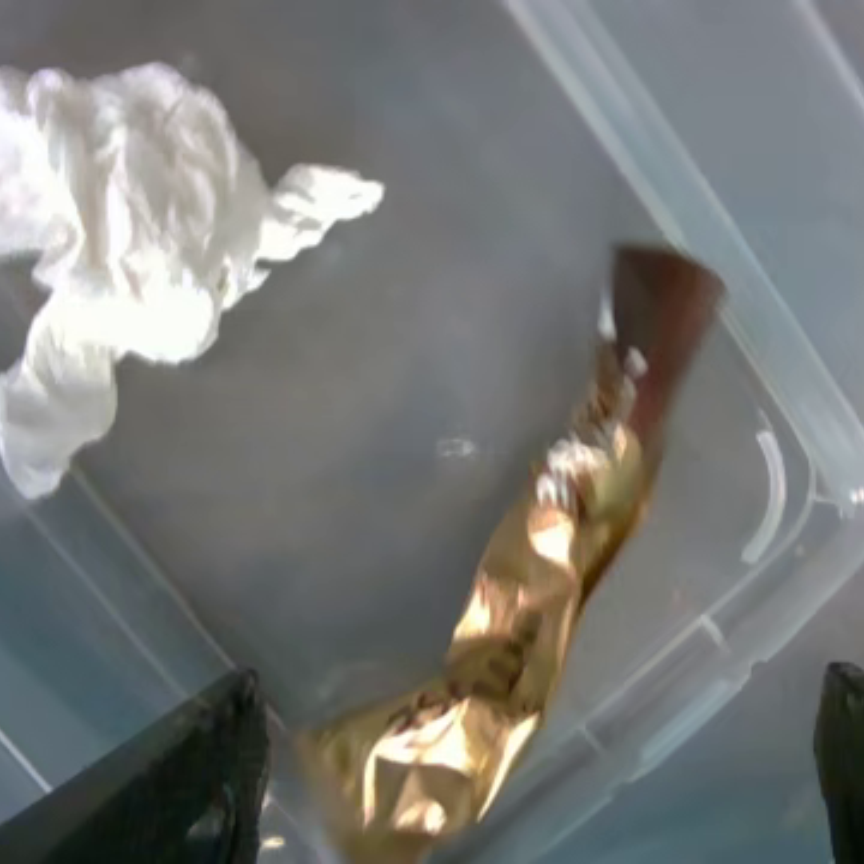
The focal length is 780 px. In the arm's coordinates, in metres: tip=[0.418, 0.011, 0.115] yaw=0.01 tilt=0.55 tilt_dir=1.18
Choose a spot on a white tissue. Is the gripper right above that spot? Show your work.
White tissue: pixel (92, 176)
Spot straight below the gripper: (438, 575)
Gap right in the image ≈ -0.075 m
Gap up in the image ≈ 0.086 m
Image right, in the arm's axes = (cos(yaw), sin(yaw)) = (cos(0.01), sin(0.01)) = (1.000, 0.010)
Image up, in the arm's axes = (-sin(yaw), cos(yaw)) = (-0.010, 1.000)
Move = gap right × image right + gap up × image up = -0.075 × (1.000, 0.010) + 0.086 × (-0.010, 1.000) = (-0.076, 0.085) m
Goal = tip + move = (0.418, 0.011) + (-0.076, 0.085) = (0.342, 0.096) m
Distance to move = √((-0.076)² + 0.085²) = 0.114 m
Lined up (within 0.02 m)? 0.114 ≥ 0.02, so no
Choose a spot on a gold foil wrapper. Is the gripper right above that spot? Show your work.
Gold foil wrapper: pixel (411, 759)
Spot straight below the gripper: (438, 575)
Gap right in the image ≈ -0.009 m
Gap up in the image ≈ -0.036 m
Image right, in the arm's axes = (cos(yaw), sin(yaw)) = (cos(0.01), sin(0.01)) = (1.000, 0.010)
Image up, in the arm's axes = (-sin(yaw), cos(yaw)) = (-0.010, 1.000)
Move = gap right × image right + gap up × image up = -0.009 × (1.000, 0.010) + (-0.036) × (-0.010, 1.000) = (-0.009, -0.036) m
Goal = tip + move = (0.418, 0.011) + (-0.009, -0.036) = (0.409, -0.025) m
Distance to move = √((-0.009)² + (-0.036)²) = 0.037 m
Lined up (within 0.02 m)? 0.037 ≥ 0.02, so no
